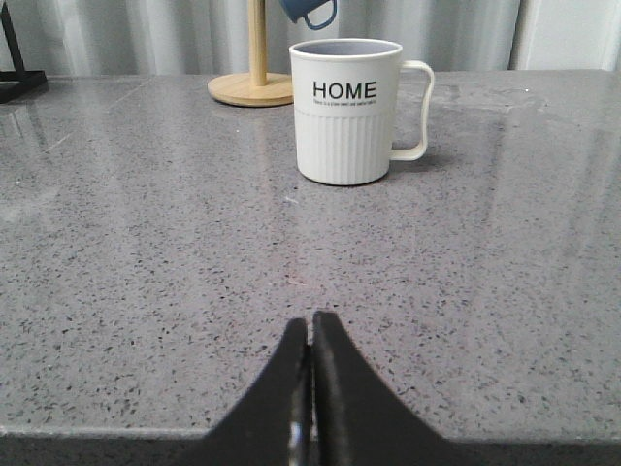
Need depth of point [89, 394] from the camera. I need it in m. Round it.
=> approximately 0.19 m
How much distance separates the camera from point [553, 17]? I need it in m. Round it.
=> approximately 0.70 m
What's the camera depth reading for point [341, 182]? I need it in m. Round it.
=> approximately 0.35 m
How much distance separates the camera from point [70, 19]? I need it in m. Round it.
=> approximately 0.70 m
